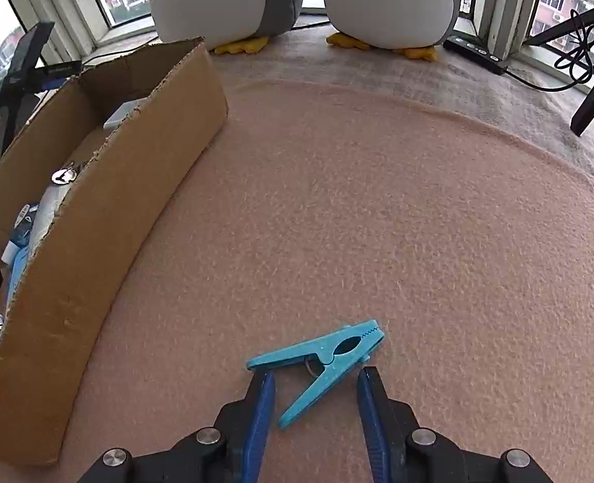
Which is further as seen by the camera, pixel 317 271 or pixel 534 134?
pixel 534 134

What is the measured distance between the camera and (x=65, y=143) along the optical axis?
0.746 ft

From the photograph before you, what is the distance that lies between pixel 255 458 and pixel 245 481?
0.037 ft

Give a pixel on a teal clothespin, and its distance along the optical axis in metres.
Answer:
[339,345], 0.117 metres

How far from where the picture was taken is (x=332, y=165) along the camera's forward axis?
179 millimetres

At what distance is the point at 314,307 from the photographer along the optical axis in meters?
0.137

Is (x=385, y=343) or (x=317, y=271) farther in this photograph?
(x=317, y=271)

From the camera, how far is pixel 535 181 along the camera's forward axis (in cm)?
16.0

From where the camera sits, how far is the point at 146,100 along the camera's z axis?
5.22 inches

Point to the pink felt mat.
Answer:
(468, 272)

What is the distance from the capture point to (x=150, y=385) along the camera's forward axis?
0.128 meters

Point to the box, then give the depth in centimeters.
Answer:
(107,214), 13.1 centimeters

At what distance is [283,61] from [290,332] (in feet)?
0.808

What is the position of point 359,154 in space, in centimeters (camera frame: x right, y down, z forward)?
(3.6, -5.3, 18.2)

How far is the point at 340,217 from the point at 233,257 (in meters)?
0.057

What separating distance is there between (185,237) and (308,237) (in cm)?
6.7

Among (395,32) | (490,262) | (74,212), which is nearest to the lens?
(74,212)

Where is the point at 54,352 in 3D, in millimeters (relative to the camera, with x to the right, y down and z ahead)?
(-113, 45, 108)

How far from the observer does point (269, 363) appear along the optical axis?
0.388 feet

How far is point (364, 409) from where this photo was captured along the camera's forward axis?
91 mm
